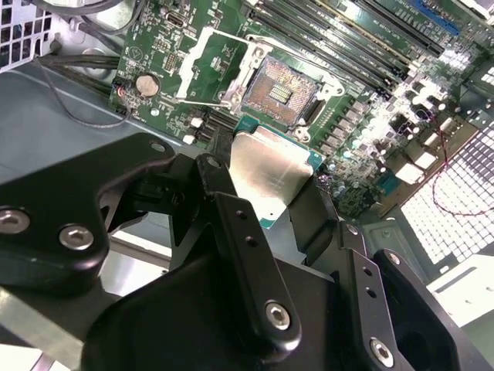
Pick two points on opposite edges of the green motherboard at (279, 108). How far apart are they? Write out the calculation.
Actual size ~ 31.1 cm
Endpoints: (133, 108), (461, 108)
Size in pixels = 461 - 133 = 328 px
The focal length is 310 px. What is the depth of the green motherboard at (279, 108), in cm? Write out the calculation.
Depth = focal length * actual size / size in pixels = 310 * 31.1 / 328 = 29.4 cm
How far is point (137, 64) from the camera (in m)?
0.275
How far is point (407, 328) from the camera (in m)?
0.095
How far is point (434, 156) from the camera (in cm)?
29.1
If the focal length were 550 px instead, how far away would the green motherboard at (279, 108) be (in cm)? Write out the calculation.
Depth = focal length * actual size / size in pixels = 550 * 31.1 / 328 = 52.1 cm
